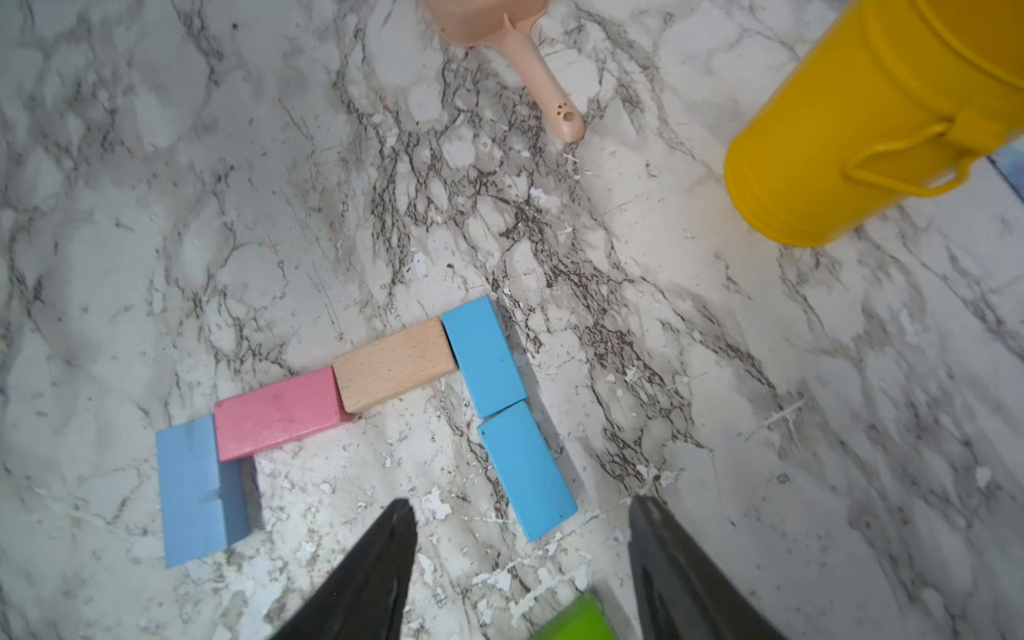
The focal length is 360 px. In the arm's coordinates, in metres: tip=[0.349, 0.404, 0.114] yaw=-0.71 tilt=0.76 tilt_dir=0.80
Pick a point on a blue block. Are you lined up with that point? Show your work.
Blue block: pixel (478, 343)
Going straight down, the gripper lands at: (505, 480)
Offset right in the picture ≈ -0.017 m
Offset up in the picture ≈ 0.064 m
Picture right, in the arm's axes = (cos(yaw), sin(yaw)) = (cos(-0.71), sin(-0.71)) = (0.758, -0.652)
Picture up, in the arm's axes = (-sin(yaw), cos(yaw)) = (0.652, 0.758)
Move = offset right · picture right + offset up · picture up = -0.017 · (0.758, -0.652) + 0.064 · (0.652, 0.758) = (0.029, 0.060) m
Goal = tip + move = (0.349, 0.404) + (0.029, 0.060) = (0.378, 0.464) m
Length of the move = √(0.029² + 0.060²) = 0.067 m
Lined up (within 0.02 m)? 0.067 ≥ 0.02, so no
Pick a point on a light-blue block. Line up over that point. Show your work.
Light-blue block: pixel (542, 501)
Going straight down, the gripper lands at: (505, 480)
Offset right in the picture ≈ 0.018 m
Offset up in the picture ≈ -0.009 m
Picture right, in the arm's axes = (cos(yaw), sin(yaw)) = (cos(-0.71), sin(-0.71)) = (0.758, -0.652)
Picture up, in the arm's axes = (-sin(yaw), cos(yaw)) = (0.652, 0.758)
Move = offset right · picture right + offset up · picture up = 0.018 · (0.758, -0.652) + (-0.009) · (0.652, 0.758) = (0.008, -0.019) m
Goal = tip + move = (0.349, 0.404) + (0.008, -0.019) = (0.357, 0.385) m
Length of the move = √(0.008² + (-0.019)²) = 0.021 m
Lined up already (within 0.02 m)? 0.021 ≥ 0.02, so no
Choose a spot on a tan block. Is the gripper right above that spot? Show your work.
Tan block: pixel (407, 358)
Going straight down, the gripper lands at: (505, 480)
Offset right in the picture ≈ -0.055 m
Offset up in the picture ≈ 0.056 m
Picture right, in the arm's axes = (cos(yaw), sin(yaw)) = (cos(-0.71), sin(-0.71)) = (0.758, -0.652)
Picture up, in the arm's axes = (-sin(yaw), cos(yaw)) = (0.652, 0.758)
Move = offset right · picture right + offset up · picture up = -0.055 · (0.758, -0.652) + 0.056 · (0.652, 0.758) = (-0.005, 0.078) m
Goal = tip + move = (0.349, 0.404) + (-0.005, 0.078) = (0.344, 0.482) m
Length of the move = √((-0.005)² + 0.078²) = 0.078 m
Lined up (within 0.02 m)? 0.078 ≥ 0.02, so no
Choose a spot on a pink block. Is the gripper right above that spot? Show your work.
Pink block: pixel (289, 409)
Going straight down, the gripper lands at: (505, 480)
Offset right in the picture ≈ -0.112 m
Offset up in the picture ≈ 0.030 m
Picture right, in the arm's axes = (cos(yaw), sin(yaw)) = (cos(-0.71), sin(-0.71)) = (0.758, -0.652)
Picture up, in the arm's axes = (-sin(yaw), cos(yaw)) = (0.652, 0.758)
Move = offset right · picture right + offset up · picture up = -0.112 · (0.758, -0.652) + 0.030 · (0.652, 0.758) = (-0.065, 0.096) m
Goal = tip + move = (0.349, 0.404) + (-0.065, 0.096) = (0.284, 0.500) m
Length of the move = √((-0.065)² + 0.096²) = 0.116 m
Lined up (within 0.02 m)? 0.116 ≥ 0.02, so no
